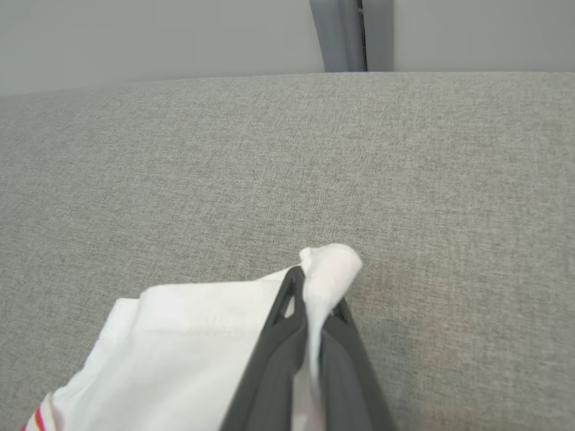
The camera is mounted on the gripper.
<question>what's the gap in depth from point (x=22, y=365) to point (x=104, y=194)
Roughly is fine.</question>
<answer>52mm.</answer>
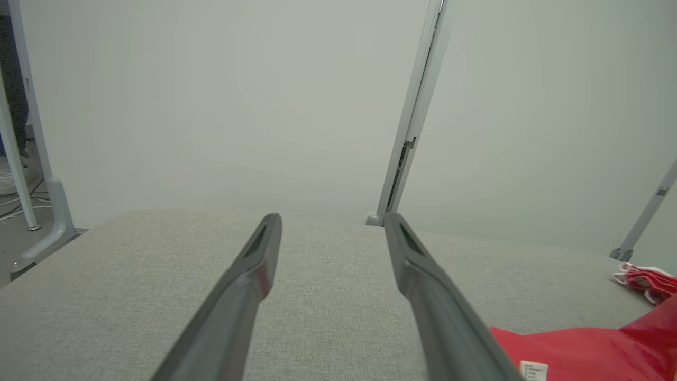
<question>what's the gap in depth from point (x=289, y=331) to point (x=137, y=40)
Roughly is fine.</question>
<answer>360mm.</answer>
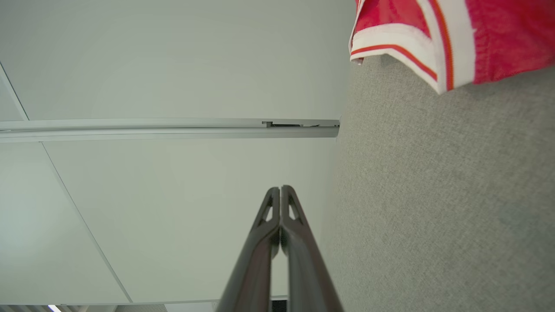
<question>what's the gap in depth from point (x=503, y=269) to point (x=383, y=174)
Roughly is fine.</question>
<answer>139mm.</answer>
